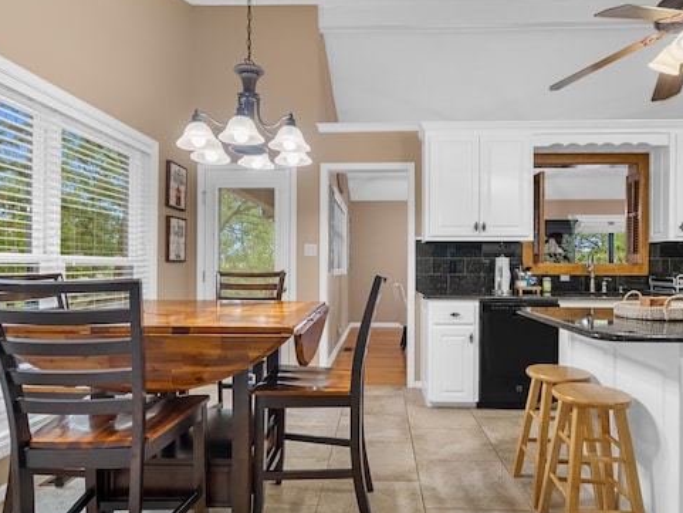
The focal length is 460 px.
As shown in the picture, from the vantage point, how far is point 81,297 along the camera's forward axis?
284 centimetres

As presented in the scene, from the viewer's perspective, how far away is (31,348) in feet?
4.51

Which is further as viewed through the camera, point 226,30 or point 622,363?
point 226,30

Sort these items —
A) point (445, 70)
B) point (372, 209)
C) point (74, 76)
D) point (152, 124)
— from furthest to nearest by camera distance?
1. point (372, 209)
2. point (445, 70)
3. point (152, 124)
4. point (74, 76)

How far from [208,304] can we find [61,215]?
98 centimetres

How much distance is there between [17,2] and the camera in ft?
7.40

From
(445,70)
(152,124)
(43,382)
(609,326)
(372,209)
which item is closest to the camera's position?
(43,382)

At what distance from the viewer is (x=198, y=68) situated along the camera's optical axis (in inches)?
157

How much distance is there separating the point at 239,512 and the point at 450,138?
2985 mm

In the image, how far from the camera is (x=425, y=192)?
3722 mm

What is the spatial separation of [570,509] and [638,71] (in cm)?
392

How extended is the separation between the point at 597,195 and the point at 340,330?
139 inches

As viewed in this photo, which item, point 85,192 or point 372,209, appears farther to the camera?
point 372,209

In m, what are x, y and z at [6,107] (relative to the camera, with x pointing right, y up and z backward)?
(-1.55, 0.69, -2.26)

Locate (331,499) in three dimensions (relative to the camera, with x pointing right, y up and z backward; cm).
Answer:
(-4, -112, -211)

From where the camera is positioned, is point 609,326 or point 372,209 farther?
point 372,209

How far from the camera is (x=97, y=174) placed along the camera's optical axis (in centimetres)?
295

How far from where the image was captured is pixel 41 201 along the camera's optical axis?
2.47 metres

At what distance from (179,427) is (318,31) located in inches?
135

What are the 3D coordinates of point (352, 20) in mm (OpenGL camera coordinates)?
(105, 1977, -3898)

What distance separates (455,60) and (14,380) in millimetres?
4050

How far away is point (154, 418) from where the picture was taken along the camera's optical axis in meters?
1.62

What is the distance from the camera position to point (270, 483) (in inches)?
90.2
